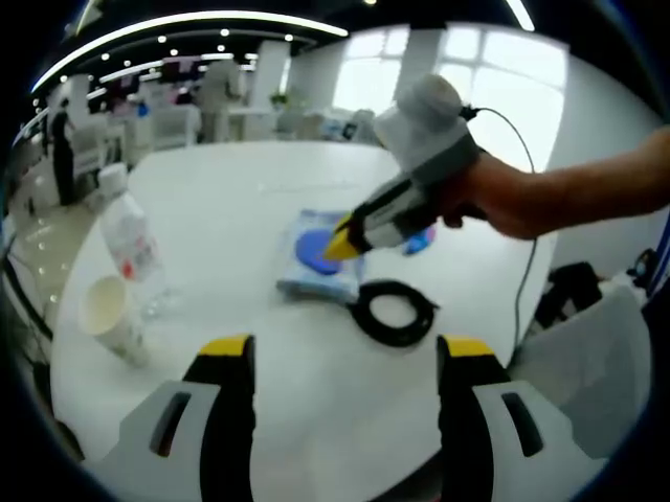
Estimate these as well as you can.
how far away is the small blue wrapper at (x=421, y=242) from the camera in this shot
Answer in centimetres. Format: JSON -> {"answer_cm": 42.2}
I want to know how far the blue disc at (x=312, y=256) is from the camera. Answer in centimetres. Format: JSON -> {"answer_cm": 31.5}
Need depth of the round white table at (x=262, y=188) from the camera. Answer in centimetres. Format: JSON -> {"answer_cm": 49.7}
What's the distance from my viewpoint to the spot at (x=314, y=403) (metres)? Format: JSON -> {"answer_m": 0.167}
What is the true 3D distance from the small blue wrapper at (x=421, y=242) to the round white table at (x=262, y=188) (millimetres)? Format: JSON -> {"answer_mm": 379}
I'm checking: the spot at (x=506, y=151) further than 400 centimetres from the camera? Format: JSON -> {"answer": false}
